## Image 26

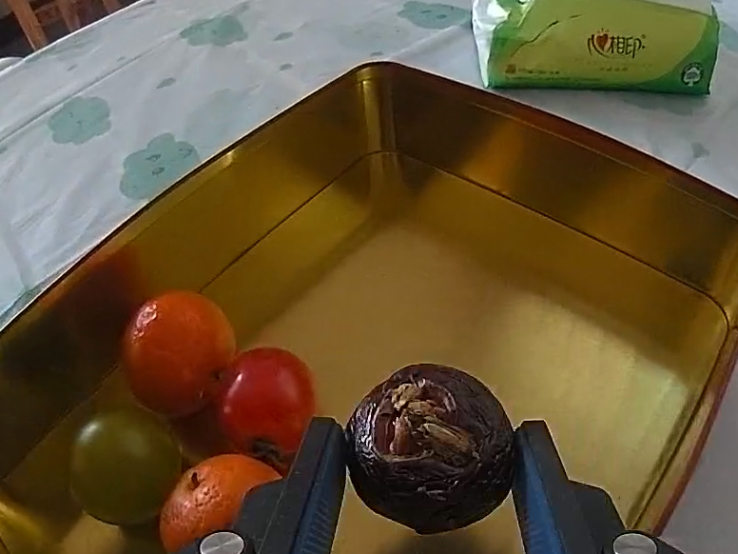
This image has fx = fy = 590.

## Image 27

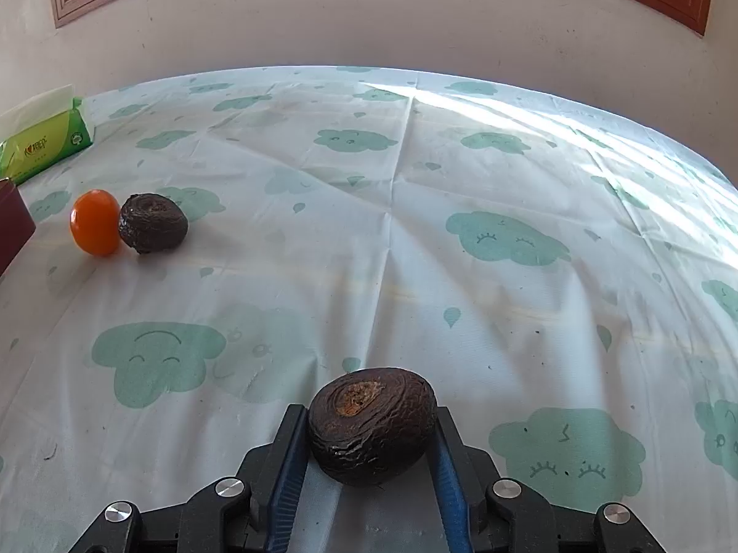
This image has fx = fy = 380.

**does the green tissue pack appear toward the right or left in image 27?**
Left

